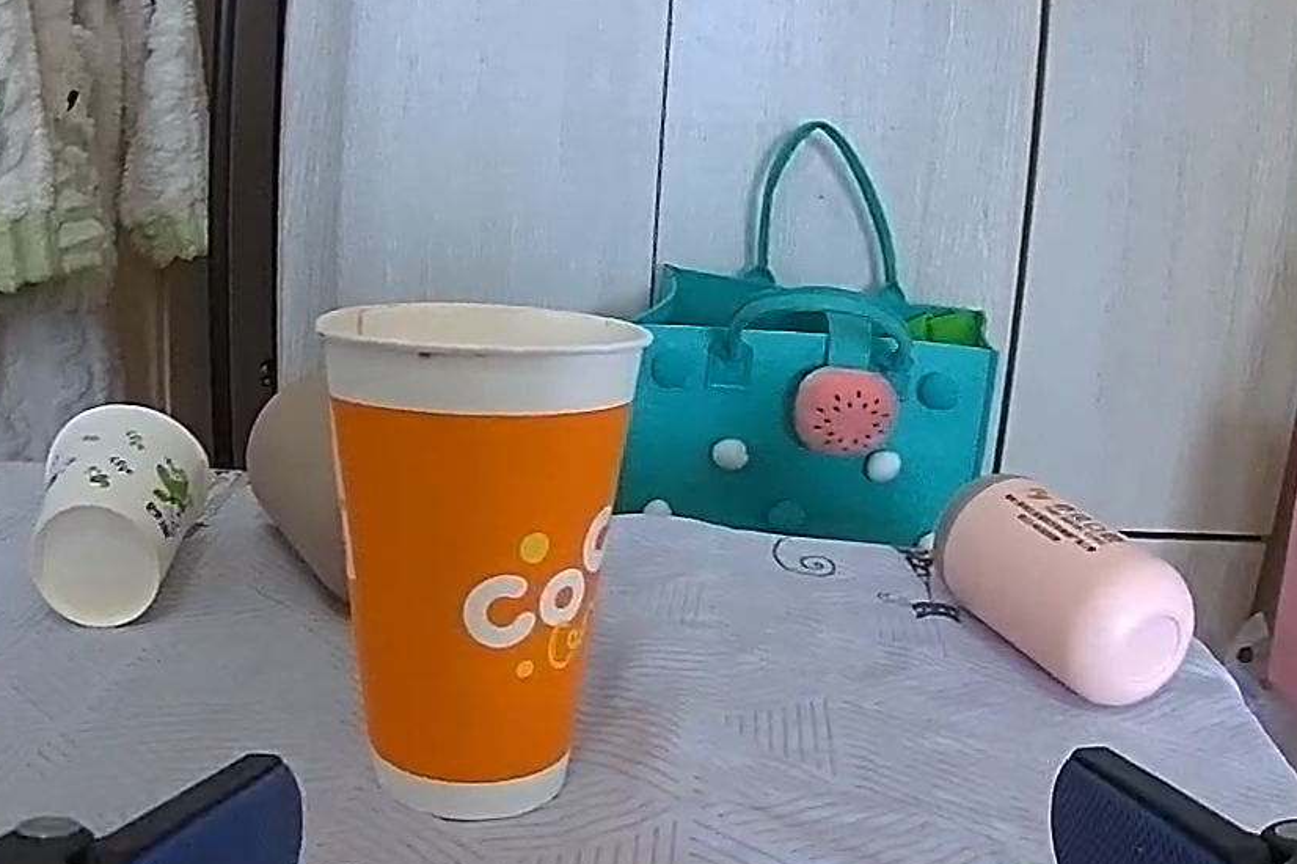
How wide is the pink bottle where the fingers would close on it? Write numbers in words.
Six centimetres

Compare the pink bottle with the teal bag: which one is closer to the camera?
The pink bottle

The cup at 129,470 is how far from the camera? Write numbers in words.
Forty-one centimetres

